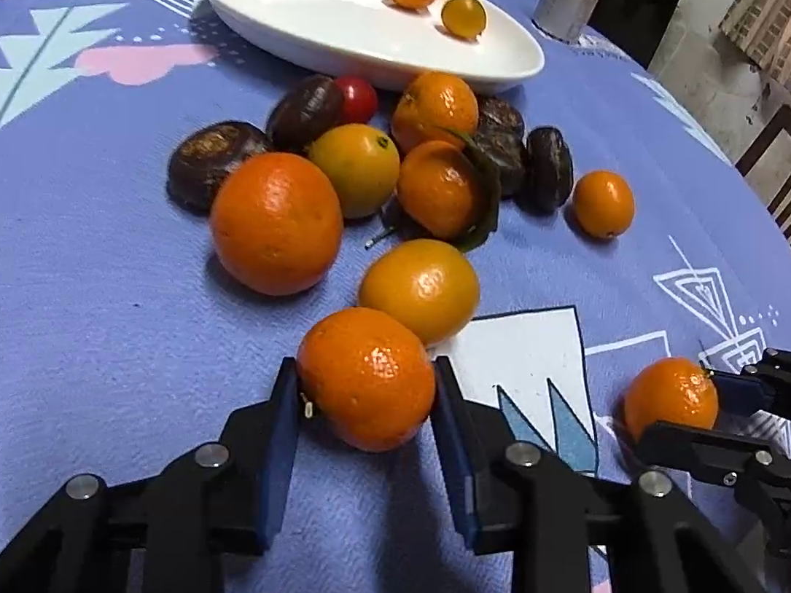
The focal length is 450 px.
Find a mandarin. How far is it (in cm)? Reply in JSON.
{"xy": [275, 220], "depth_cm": 12.7}
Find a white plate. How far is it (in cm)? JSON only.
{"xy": [312, 6], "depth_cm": 30.9}
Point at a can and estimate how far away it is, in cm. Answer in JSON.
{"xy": [567, 3], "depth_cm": 42.2}
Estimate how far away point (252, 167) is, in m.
0.132
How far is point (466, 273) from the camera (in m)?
0.143
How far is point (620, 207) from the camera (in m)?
0.207
